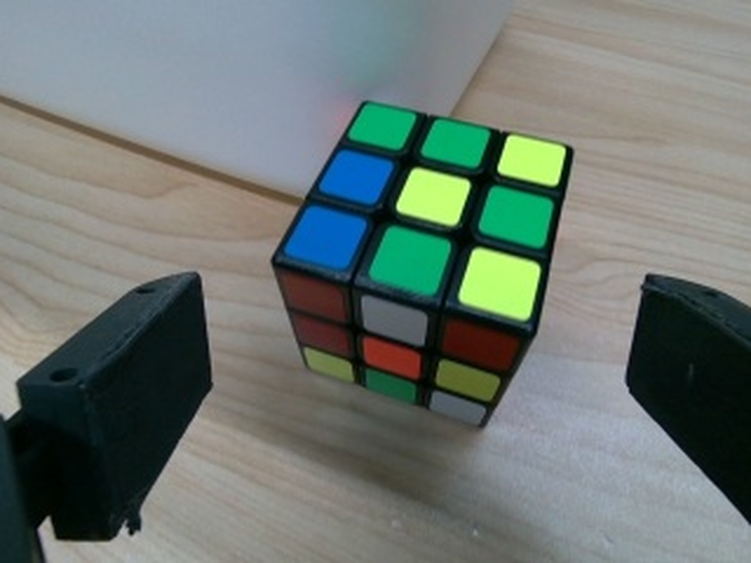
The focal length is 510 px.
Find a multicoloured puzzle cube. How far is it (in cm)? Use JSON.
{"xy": [409, 263], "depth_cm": 10.6}
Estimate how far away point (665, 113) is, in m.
0.22
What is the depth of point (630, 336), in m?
0.16
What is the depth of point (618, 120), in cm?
21.5
